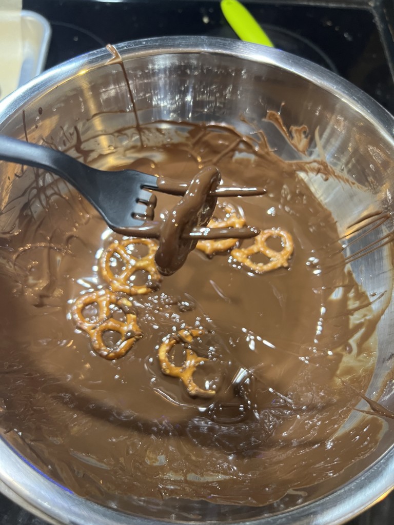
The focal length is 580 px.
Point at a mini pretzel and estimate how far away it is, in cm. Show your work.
Pixel: (186, 364)
Edge pixels: (172, 335), (200, 397)
Span in the image = sqrt((200 - 172)^2 + (397 - 335)^2) = 68 px
True span ≈ 4.1 cm
Distance from the camera = focal length * true span / span in the image = 580 * 4.1 / 68 = 35.0 cm
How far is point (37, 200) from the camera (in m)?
0.37
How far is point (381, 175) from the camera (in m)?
0.36
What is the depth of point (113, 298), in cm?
37.0
